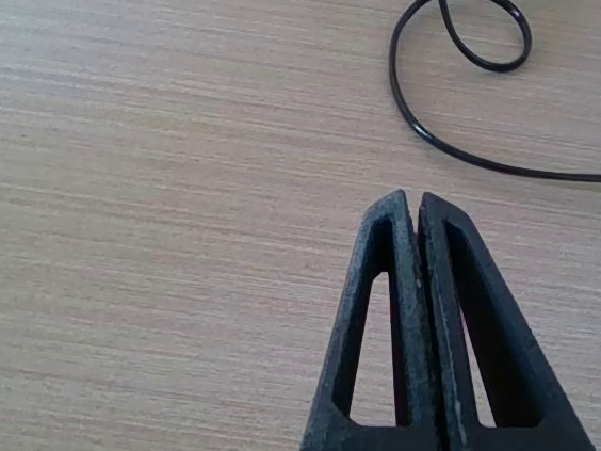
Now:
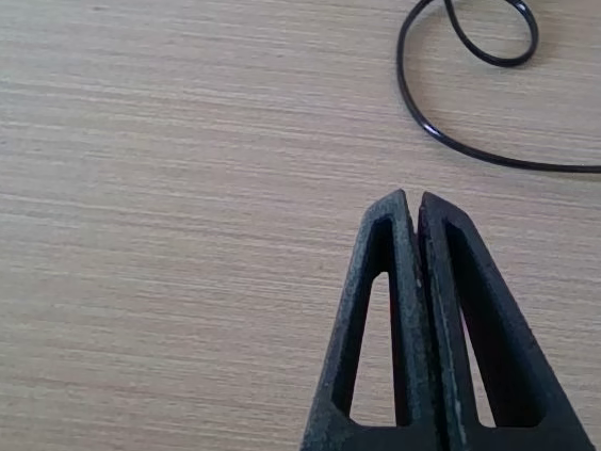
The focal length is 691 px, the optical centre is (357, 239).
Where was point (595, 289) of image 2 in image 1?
[580, 297]
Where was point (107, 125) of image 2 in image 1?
[93, 113]
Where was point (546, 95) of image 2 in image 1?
[537, 101]
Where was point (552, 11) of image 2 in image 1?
[545, 18]
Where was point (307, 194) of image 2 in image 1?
[295, 191]
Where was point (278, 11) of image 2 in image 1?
[272, 5]
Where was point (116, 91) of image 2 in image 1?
[104, 79]
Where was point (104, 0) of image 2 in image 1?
out of view
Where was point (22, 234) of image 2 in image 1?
[3, 221]
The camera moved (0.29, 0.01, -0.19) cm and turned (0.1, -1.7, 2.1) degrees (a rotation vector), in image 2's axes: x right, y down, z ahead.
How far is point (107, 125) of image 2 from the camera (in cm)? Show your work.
In image 1: (93, 113)
Lens distortion: small
Without the rotation = (93, 113) rotated by (-0.1, 1.7, -2.1) degrees = (112, 125)
Parallax in x = 112 - 107 = 5 px, too small to triangulate
Estimated depth ≈ 31.1 cm
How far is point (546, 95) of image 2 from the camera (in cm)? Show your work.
In image 1: (537, 101)
Lens distortion: small
Without the rotation = (537, 101) rotated by (-0.1, 1.7, -2.1) degrees = (554, 94)
Parallax in x = 554 - 546 = 8 px, too small to triangulate
Estimated depth ≈ 34.1 cm
